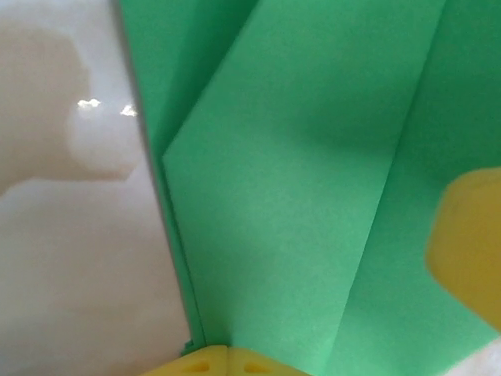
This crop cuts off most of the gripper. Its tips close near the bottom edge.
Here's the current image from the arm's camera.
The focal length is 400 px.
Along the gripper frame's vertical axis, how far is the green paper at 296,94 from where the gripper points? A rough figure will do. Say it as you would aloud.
Six centimetres up
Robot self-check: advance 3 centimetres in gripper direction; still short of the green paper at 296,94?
No
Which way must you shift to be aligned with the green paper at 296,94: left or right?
Right
